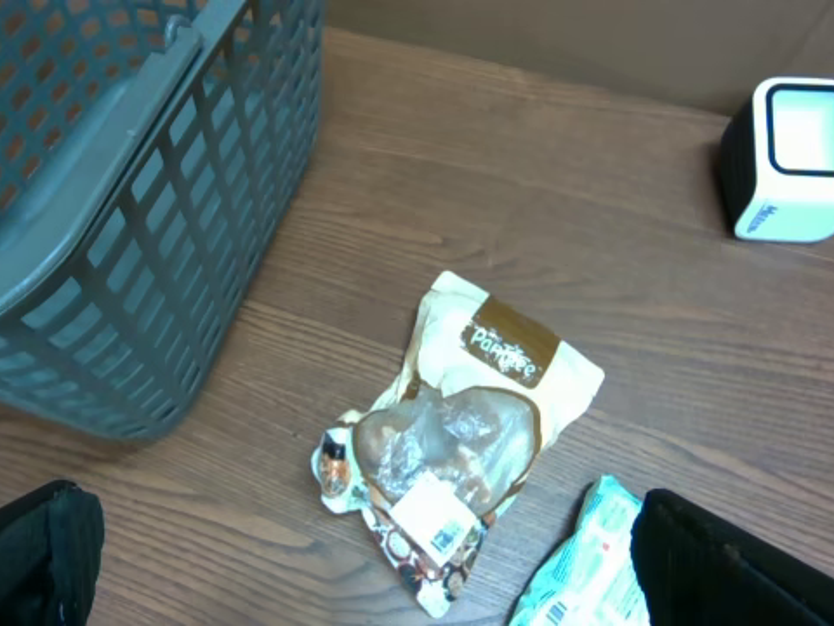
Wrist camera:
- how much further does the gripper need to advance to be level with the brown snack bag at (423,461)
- 23.5 centimetres
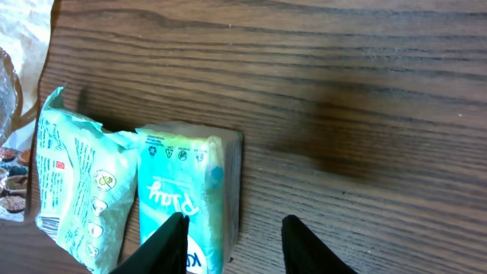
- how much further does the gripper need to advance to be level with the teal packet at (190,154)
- 2.5 centimetres
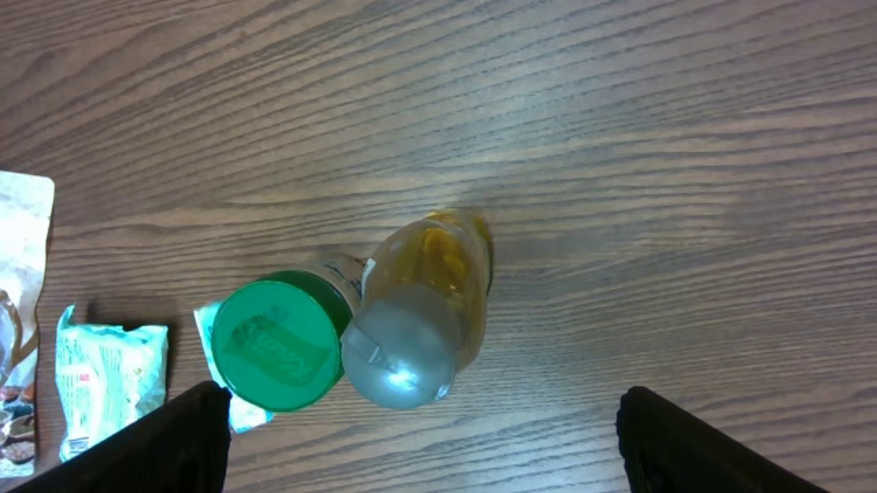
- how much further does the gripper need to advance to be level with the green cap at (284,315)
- 10.3 centimetres
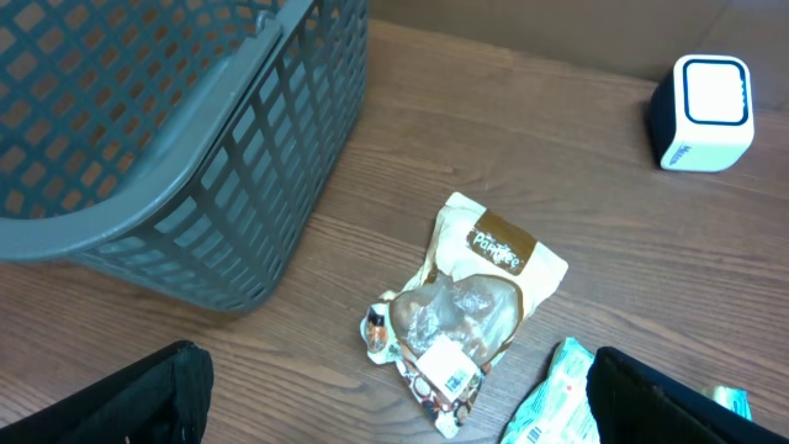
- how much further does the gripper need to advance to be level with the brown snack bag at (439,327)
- 23.5 centimetres
